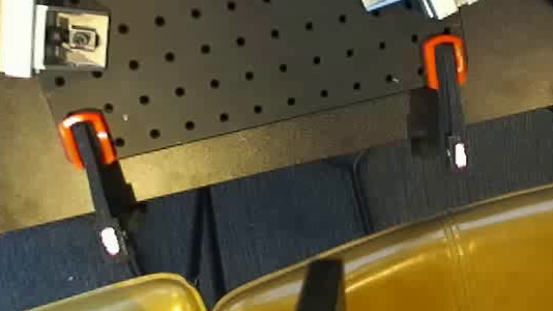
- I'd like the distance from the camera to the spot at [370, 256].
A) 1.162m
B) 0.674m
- B
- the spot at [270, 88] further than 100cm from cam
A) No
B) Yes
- A
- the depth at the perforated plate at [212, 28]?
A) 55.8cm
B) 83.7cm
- A
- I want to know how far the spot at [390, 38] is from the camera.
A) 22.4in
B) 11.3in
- A
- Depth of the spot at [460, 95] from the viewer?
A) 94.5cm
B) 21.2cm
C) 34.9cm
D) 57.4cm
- D
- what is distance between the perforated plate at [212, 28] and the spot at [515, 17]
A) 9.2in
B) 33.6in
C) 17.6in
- A
